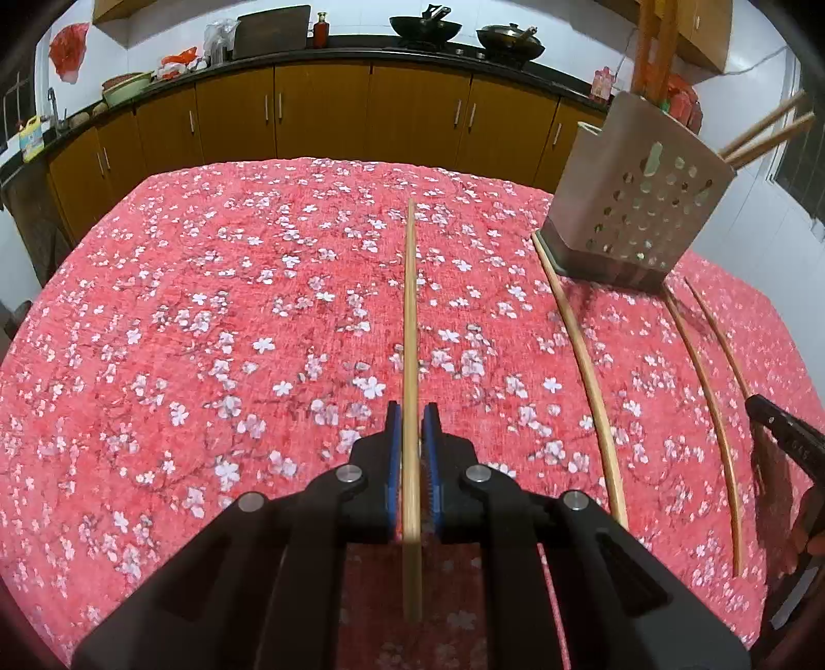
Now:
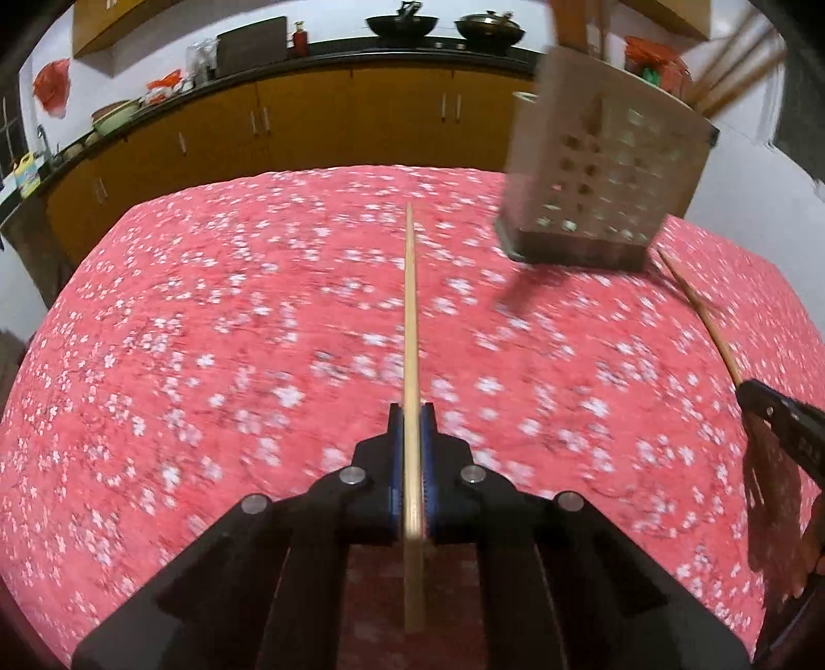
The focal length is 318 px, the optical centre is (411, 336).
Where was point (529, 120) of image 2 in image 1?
[590, 152]
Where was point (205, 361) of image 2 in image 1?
[262, 344]
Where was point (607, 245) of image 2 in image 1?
[634, 268]
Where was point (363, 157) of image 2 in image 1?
[372, 155]
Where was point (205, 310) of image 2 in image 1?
[254, 290]
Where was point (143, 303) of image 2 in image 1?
[173, 276]
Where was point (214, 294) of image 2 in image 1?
[264, 274]
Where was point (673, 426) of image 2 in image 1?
[688, 429]
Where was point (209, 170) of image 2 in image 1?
[216, 152]
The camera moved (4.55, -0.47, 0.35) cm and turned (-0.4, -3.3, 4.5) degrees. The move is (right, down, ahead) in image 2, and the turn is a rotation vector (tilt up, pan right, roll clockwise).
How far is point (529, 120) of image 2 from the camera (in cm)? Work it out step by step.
Same point in image 1: (590, 152)
Lens distortion: too large to triangulate
Depth ~ 14.1 cm
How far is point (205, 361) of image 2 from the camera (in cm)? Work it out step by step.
Same point in image 1: (262, 344)
Lens distortion: too large to triangulate
Depth ~ 14.2 cm
